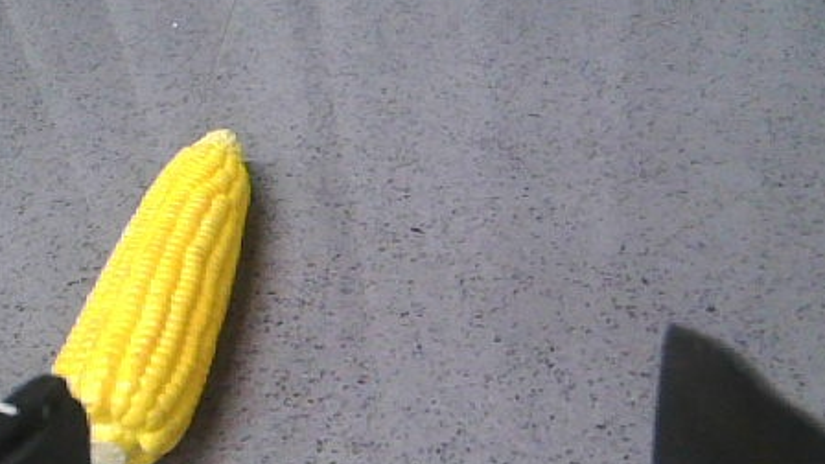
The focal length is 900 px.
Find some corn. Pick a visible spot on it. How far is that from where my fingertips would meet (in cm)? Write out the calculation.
Where the fingertips would meet: at (383, 433), depth ≈ 11.7 cm
Corn: at (135, 358), depth ≈ 30.4 cm
Forward = object depth - fingertip depth = 30.4 - 11.7 = 18.7 cm
Right of the fingertips ≈ -7.8 cm
Down from the fingertips ≈ 2.6 cm
Straight-line distance = √(forward² + right² + down²) = √(18.7² + (-7.8)² + 2.6²) = 20.4 cm
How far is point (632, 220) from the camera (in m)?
0.40
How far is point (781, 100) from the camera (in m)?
0.45
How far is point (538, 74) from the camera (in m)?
0.50
